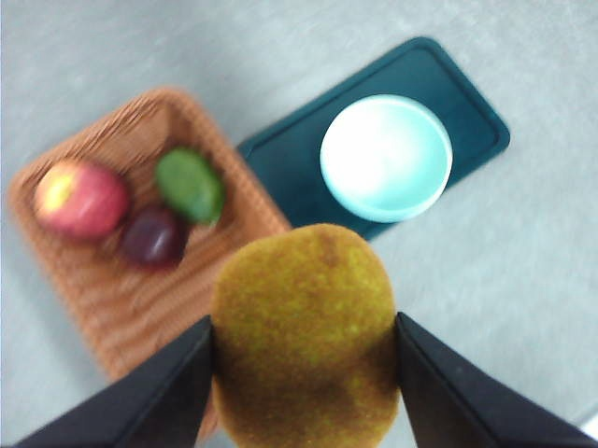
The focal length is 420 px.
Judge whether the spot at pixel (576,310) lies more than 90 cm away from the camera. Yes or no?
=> No.
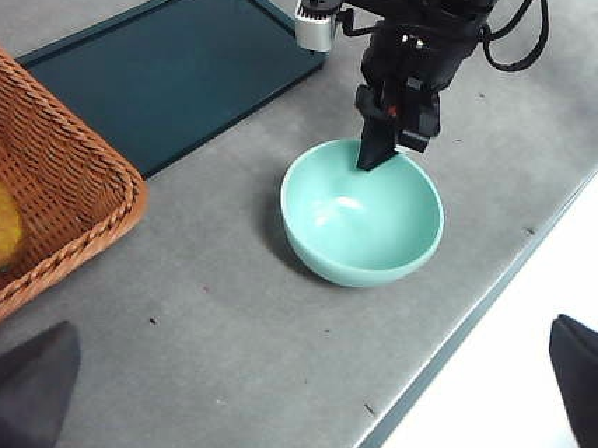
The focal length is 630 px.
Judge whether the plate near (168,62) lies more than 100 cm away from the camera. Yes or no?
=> No.
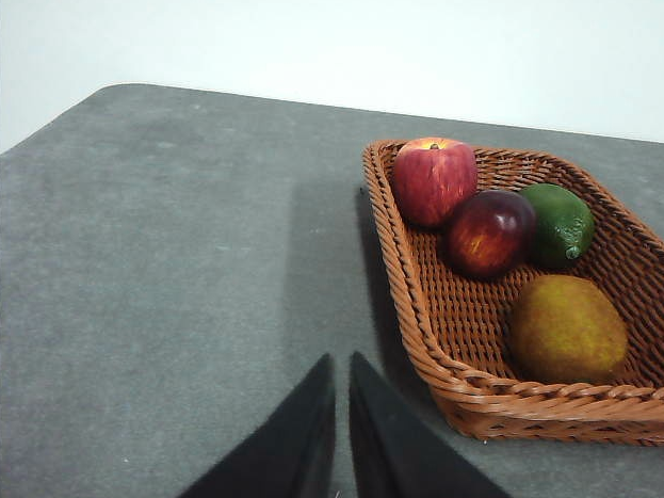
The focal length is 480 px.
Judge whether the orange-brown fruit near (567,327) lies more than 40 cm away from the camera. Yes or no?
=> No.
